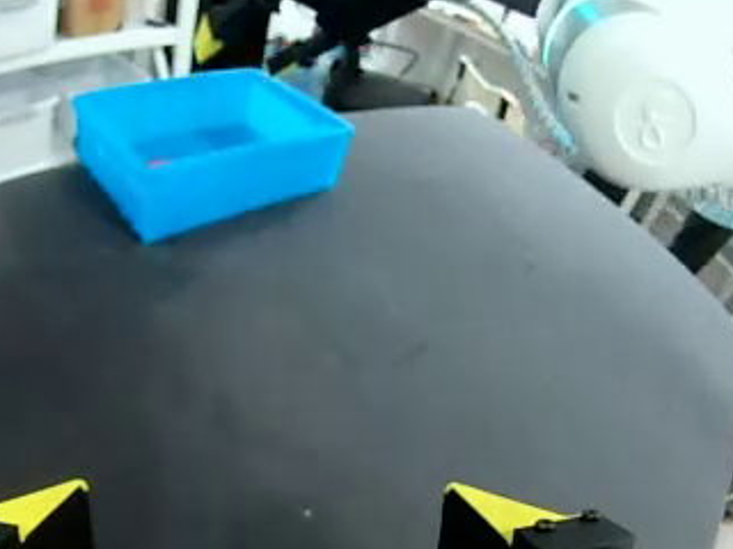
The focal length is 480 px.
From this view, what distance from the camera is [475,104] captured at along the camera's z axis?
1686mm

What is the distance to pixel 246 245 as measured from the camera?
39.4 cm

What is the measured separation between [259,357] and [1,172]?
141.7 centimetres

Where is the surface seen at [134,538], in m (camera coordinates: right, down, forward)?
(-0.113, 0.135, 0.198)

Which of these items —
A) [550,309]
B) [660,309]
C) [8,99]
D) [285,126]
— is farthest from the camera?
[8,99]

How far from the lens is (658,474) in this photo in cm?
35.6

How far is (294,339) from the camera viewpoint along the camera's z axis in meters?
0.33

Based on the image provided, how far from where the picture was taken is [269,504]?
0.24 metres

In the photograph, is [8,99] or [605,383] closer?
[605,383]

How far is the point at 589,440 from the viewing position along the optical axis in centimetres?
35.8

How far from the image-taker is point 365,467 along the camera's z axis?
27.8 cm

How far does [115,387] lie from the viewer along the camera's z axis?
0.849ft

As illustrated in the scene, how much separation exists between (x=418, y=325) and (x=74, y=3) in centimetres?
135.1

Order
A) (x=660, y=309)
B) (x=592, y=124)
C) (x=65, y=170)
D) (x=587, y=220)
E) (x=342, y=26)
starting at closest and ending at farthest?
(x=592, y=124), (x=342, y=26), (x=65, y=170), (x=660, y=309), (x=587, y=220)

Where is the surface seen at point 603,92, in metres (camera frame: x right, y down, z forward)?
(0.117, -0.087, 0.200)

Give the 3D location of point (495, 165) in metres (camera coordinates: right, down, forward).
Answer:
(0.203, -0.167, 0.717)

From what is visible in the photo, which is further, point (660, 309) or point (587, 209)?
point (587, 209)

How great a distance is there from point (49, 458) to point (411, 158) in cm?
54.6

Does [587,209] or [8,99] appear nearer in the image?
[587,209]

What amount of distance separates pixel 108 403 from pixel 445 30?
292.9 centimetres

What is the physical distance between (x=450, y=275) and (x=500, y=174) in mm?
306

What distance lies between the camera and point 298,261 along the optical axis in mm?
399

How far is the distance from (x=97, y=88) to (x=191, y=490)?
1.60 m
